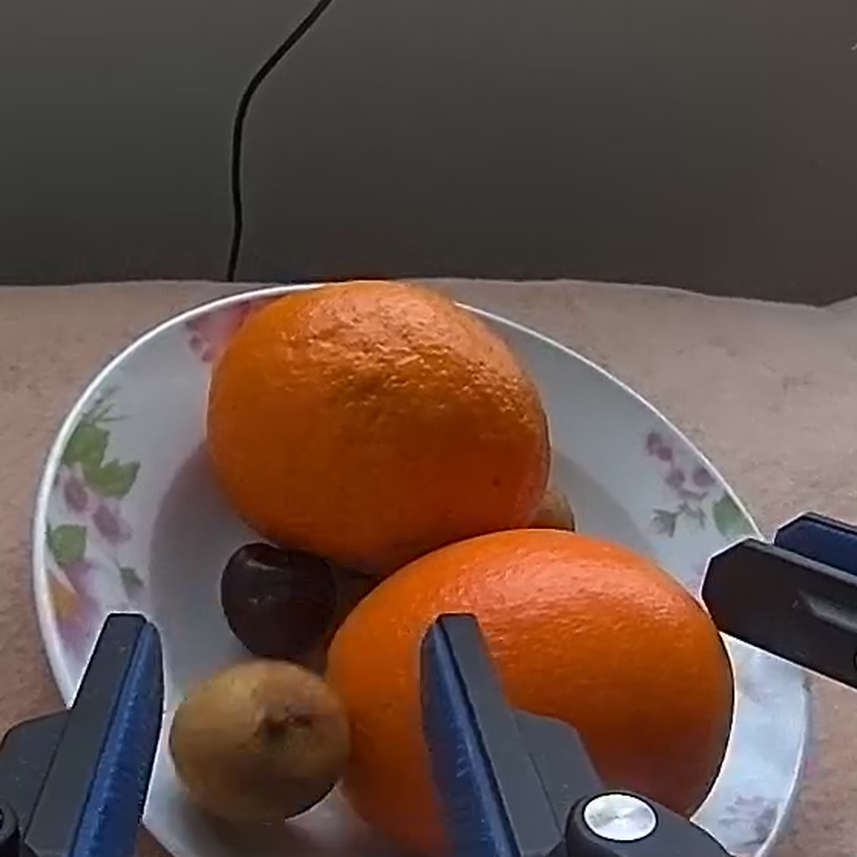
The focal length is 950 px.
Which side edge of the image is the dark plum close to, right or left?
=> Left
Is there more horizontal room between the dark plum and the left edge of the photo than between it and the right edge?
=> No
